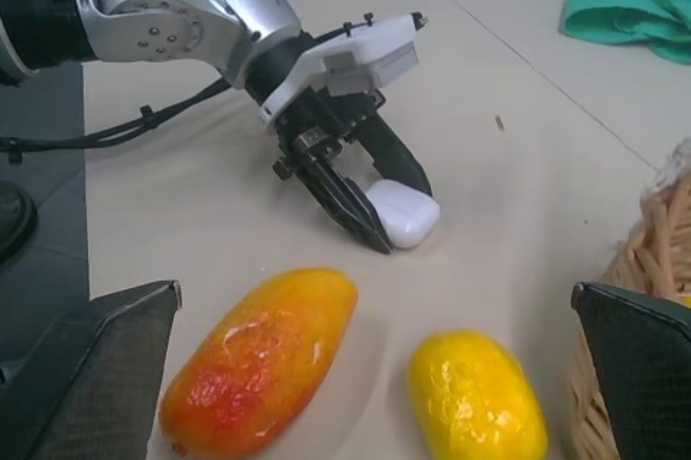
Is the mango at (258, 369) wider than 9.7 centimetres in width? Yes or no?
No.
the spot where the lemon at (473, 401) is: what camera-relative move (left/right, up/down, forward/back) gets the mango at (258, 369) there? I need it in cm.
right 8.5; down 1.1; back 0.8
